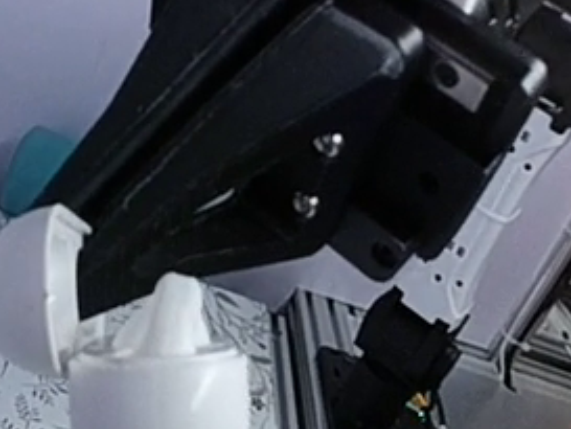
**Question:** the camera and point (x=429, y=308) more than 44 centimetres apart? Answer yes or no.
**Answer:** yes

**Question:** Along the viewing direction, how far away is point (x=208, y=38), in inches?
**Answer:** I'd say 5.5 inches.

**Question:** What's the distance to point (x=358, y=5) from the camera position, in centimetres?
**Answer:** It's roughly 14.4 centimetres from the lens.

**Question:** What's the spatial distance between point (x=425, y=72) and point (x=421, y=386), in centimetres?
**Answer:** Estimated: 49.5 centimetres.

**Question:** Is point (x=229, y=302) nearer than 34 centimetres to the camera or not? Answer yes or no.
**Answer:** no

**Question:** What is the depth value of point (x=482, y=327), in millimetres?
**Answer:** Its depth is about 896 millimetres.

